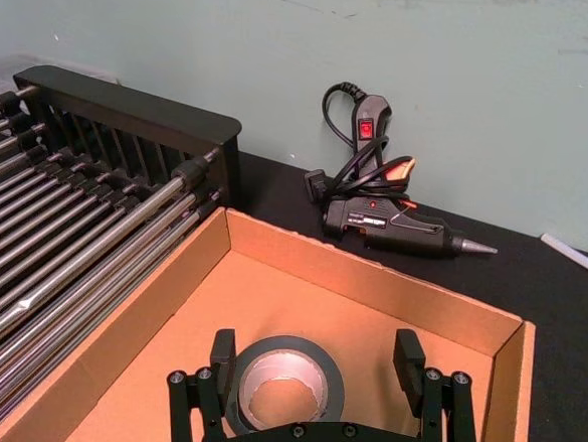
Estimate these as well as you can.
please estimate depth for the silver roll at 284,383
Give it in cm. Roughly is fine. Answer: 22 centimeters
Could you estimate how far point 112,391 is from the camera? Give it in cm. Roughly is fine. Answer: 22 centimeters
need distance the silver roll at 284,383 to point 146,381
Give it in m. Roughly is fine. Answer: 0.08 meters
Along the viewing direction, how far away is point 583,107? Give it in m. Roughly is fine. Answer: 0.24 meters
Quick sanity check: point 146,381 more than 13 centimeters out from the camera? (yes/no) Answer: Yes
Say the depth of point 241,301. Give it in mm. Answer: 265 millimeters
